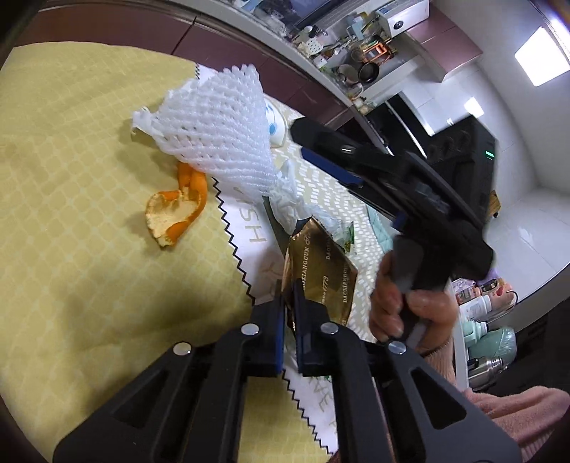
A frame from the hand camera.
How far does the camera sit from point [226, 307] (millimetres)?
I'd estimate 111 mm.
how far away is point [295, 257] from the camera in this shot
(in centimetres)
It's about 13.6 cm away.
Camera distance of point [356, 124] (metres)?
I'd say 1.469 m.
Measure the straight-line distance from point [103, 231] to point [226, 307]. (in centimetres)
They're about 7.6 cm apart.
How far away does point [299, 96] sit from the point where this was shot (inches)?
It's about 36.7 in away.
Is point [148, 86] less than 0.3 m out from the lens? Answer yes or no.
yes
